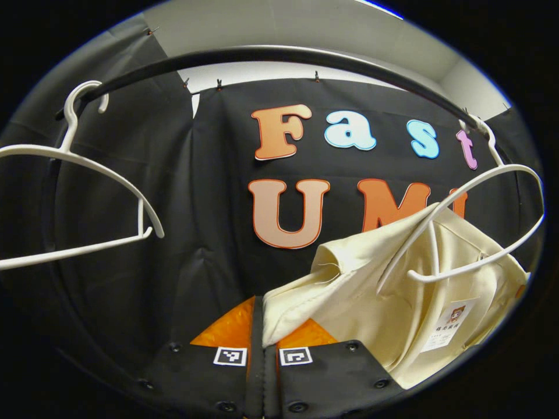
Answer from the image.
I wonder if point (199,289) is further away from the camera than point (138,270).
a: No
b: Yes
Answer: b
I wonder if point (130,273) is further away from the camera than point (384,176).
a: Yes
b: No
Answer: b
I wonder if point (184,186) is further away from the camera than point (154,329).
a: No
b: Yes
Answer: b
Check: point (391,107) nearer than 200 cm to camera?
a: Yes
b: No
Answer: a
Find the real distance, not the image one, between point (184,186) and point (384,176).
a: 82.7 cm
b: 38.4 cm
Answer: a
